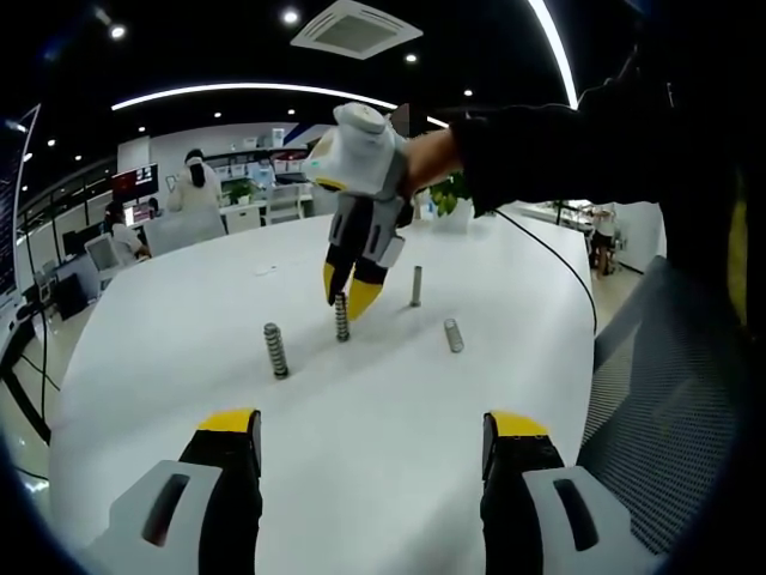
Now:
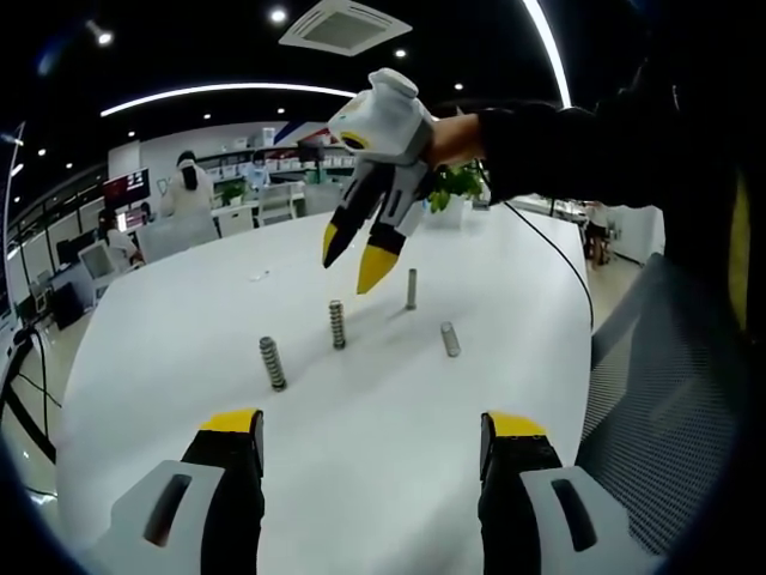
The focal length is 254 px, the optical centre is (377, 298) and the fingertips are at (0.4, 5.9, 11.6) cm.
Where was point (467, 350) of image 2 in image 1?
[470, 346]
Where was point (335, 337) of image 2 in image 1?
[339, 329]
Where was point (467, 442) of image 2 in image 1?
[467, 441]
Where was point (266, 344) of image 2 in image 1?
[270, 330]
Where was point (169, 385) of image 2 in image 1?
[171, 370]
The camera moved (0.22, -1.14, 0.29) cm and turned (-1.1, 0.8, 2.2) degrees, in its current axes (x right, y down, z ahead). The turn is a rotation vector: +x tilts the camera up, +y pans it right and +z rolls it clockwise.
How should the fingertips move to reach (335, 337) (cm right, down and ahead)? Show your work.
Same point in image 1: (339, 329)
Lens distortion: small
Corrected for the turn = (339, 329) rotated by (1.1, -0.8, -2.2) degrees = (337, 326)
Parallax in y = 326 - 337 = -11 px
Pixels from centre = 326 - 298 = 28 px
Depth = (focal length · move down - pixels from centre · move ahead) / parallax = (254 · (-1.14) - 28 · 0.29) / (-11) = (-289.56 - 8.12) / (-11) = -297.68 / (-11) = 27.1 cm
Right of the camera = (x - centre x) · depth / focal length = (335 - 377) · 27.1 / 254 = -4.5 cm
Down from the camera = (y - centre y) · depth / focal length = (337 - 298) · 27.1 / 254 = 4.2 cm
Offset = (right, down, depth) - fingertips = (-4.5, 4.2, 27.1) - (0.4, 5.9, 11.6) = (-4.9, -1.7, 15.5) cm
If I closed now, would that point be between the fingertips? no
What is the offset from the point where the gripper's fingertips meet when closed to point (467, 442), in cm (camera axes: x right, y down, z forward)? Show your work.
Same point in image 1: (467, 441)
Lens distortion: too large to triangulate
Depth ≈ 17.0 cm
Right of the camera ≈ 7.2 cm
Down from the camera ≈ 11.6 cm
Offset = (right, down, depth) - fingertips = (7.2, 11.6, 17.0) - (0.4, 5.9, 11.6) = (6.8, 5.7, 5.4) cm
If I closed now, would that point be between the fingertips? no
